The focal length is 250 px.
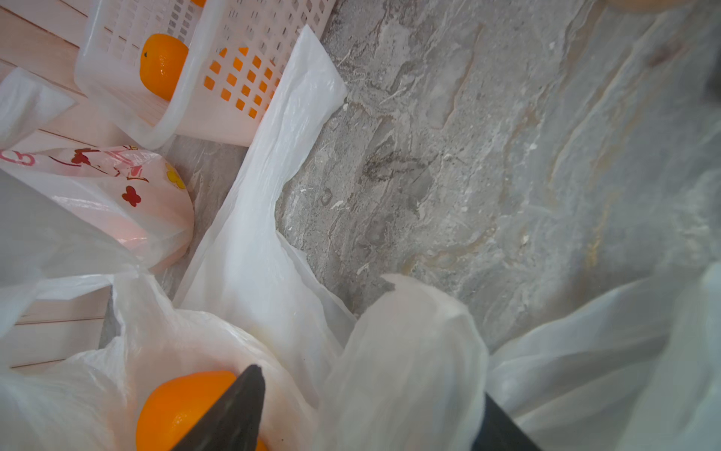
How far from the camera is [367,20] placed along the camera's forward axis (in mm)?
214

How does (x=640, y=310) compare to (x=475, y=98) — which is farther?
(x=475, y=98)

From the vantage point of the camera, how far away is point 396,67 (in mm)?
194

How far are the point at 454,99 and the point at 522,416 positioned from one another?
0.578 ft

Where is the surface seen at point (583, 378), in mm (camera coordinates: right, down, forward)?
(109, 66, 120)

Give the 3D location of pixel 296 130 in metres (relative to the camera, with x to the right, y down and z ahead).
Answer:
(-0.049, -0.080, 0.216)

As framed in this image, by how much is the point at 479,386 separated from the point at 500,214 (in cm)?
10.0

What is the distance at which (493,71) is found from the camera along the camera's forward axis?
0.158m

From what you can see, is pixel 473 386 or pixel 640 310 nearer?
pixel 473 386

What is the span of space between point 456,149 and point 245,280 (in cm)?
20.4

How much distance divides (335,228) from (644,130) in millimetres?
181

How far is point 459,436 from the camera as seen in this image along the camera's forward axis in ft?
0.236

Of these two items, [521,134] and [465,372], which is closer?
[465,372]

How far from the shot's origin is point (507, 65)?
0.505ft

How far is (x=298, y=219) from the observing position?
226 mm

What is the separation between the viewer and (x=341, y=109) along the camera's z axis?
0.217 meters

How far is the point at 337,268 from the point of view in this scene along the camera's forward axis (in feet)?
0.651
